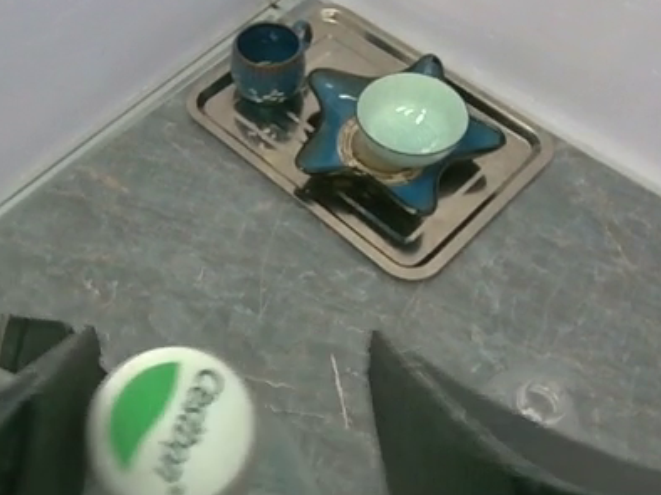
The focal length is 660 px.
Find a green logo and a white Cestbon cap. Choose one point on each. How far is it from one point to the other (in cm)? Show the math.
Green logo: at (146, 395), depth ≈ 11.9 cm
White Cestbon cap: at (171, 420), depth ≈ 11.6 cm
Offset in the image plane ≈ 0.6 cm
Depth offset = 11.9 - 11.6 = 0.3 cm
Distance = √(offset in the image plane² + depth offset²) = √(0.6² + 0.3²) = 0.7 cm
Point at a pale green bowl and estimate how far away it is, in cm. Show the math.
Pixel: (410, 114)
Opposite edges: (362, 132), (465, 106)
Apparent span = √((465 - 362)² + (132 - 106)²) = 106 px
Real span ≈ 10.7 cm
Depth = focal length × real span / apparent span = 660 × 10.7 / 106 = 66.6 cm
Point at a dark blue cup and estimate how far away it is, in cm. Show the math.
Pixel: (269, 51)
Opposite edges: (270, 24), (270, 103)
Apparent span = 103 - 24 = 79 px
Real span ≈ 8.9 cm
Depth = focal length × real span / apparent span = 660 × 8.9 / 79 = 74.4 cm
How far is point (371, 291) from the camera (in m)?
0.626
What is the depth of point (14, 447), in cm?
9.3
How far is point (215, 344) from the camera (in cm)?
60.2
